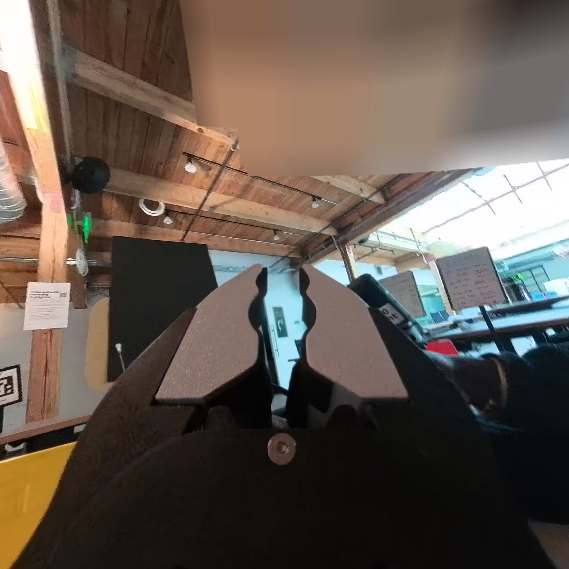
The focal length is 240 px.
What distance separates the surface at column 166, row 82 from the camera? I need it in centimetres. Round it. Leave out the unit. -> 223
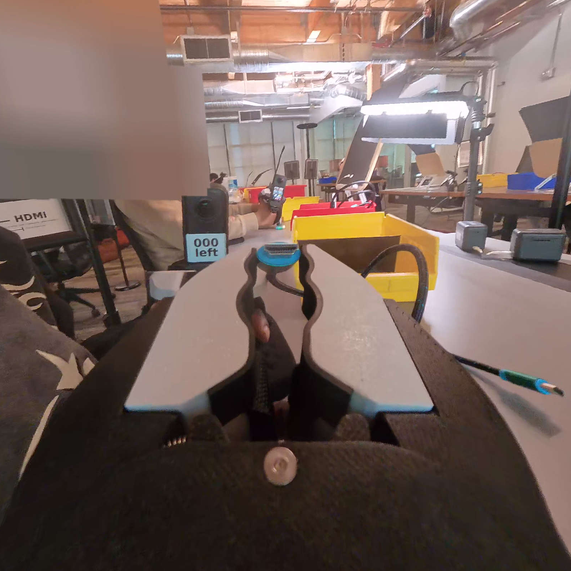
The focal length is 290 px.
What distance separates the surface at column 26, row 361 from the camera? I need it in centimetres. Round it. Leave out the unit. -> 19
